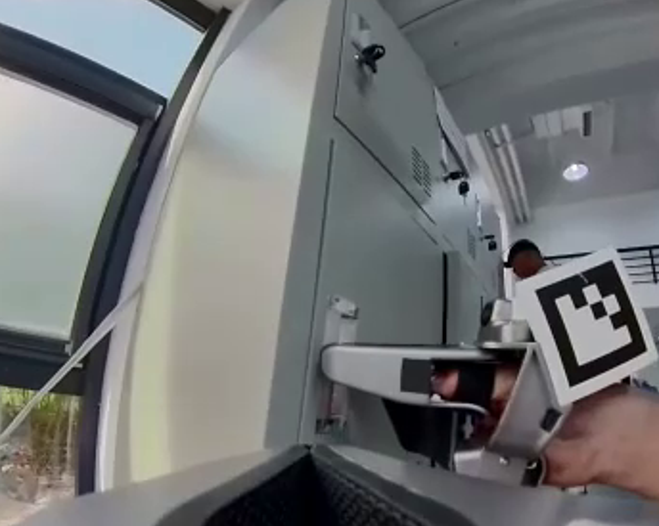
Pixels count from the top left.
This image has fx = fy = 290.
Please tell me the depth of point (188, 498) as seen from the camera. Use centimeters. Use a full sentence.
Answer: Point (188, 498) has a depth from the camera of 5 centimeters.
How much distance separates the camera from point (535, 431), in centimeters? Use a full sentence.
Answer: Point (535, 431) is at a depth of 12 centimeters.
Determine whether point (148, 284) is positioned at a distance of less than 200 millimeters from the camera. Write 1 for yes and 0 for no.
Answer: 0
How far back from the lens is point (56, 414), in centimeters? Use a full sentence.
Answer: The depth of point (56, 414) is 52 centimeters.
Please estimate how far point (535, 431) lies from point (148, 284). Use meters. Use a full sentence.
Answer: The straight-line distance between point (535, 431) and point (148, 284) is 0.53 meters.
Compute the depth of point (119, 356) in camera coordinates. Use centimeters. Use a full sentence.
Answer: In camera coordinates, point (119, 356) has a depth of 52 centimeters.
